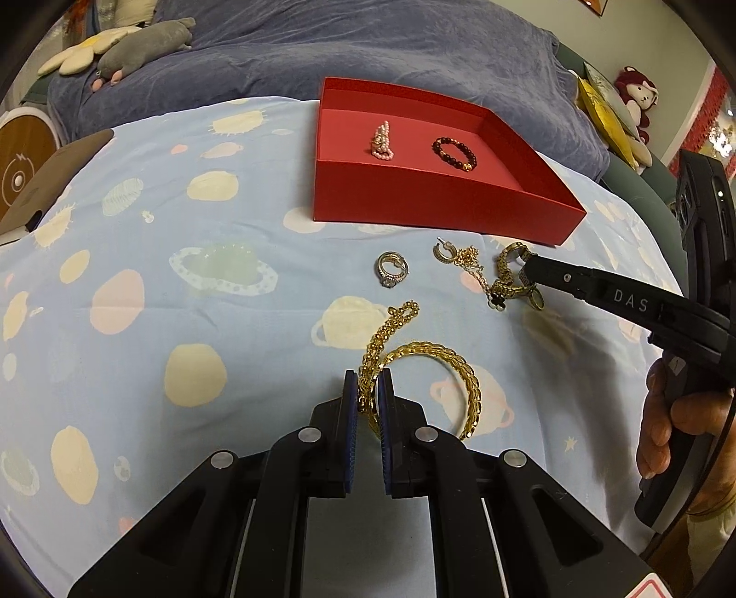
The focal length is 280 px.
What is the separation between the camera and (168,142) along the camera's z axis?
222mm

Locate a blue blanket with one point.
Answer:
(368, 51)

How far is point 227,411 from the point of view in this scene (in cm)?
11.5

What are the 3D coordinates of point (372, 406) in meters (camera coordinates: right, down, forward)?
(0.001, 0.046, 0.129)

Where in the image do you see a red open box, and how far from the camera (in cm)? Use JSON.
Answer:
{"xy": [442, 203], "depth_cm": 18.6}

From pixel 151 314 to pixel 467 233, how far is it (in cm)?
23.0

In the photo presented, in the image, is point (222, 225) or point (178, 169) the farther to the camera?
point (178, 169)

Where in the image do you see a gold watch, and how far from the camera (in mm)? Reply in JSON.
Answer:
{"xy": [508, 276], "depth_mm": 195}

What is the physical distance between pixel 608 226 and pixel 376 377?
466mm

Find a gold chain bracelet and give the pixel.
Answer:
(442, 368)

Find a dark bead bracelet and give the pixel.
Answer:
[454,153]

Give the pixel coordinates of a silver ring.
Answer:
(391, 269)

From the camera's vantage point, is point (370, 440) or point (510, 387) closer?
point (370, 440)

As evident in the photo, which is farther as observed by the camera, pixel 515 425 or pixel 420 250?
pixel 420 250

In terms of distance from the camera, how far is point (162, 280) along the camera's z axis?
5.55 inches

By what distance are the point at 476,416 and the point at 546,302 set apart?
0.396ft

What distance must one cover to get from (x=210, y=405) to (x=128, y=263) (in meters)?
0.120

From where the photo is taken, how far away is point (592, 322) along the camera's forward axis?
19.9 cm

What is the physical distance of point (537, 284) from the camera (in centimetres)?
20.3

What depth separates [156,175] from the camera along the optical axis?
0.622 feet

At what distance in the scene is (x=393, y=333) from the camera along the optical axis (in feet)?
0.509

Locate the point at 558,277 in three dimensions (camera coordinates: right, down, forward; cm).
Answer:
(10.7, -1.8, 13.5)

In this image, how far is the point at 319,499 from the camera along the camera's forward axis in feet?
0.341
